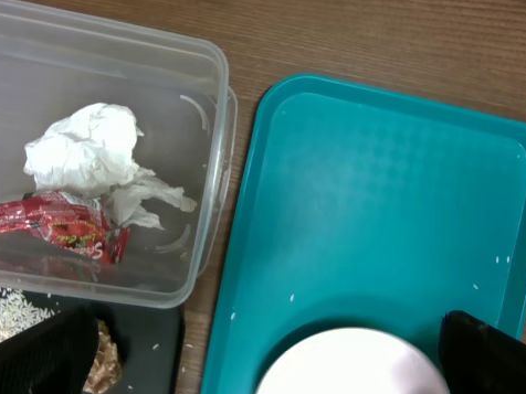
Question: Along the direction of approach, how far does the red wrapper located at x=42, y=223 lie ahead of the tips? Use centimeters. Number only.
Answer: 17.9

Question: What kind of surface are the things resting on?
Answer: A brown wood-grain surface

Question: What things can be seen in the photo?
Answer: A clear plastic container holding a crumpled white tissue and a red wrapper, a teal tray, a round white object, and a black tray with small white grains and a crumpled brown item, along with dark gripper fingers at the edges.

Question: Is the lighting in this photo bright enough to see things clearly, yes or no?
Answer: Yes

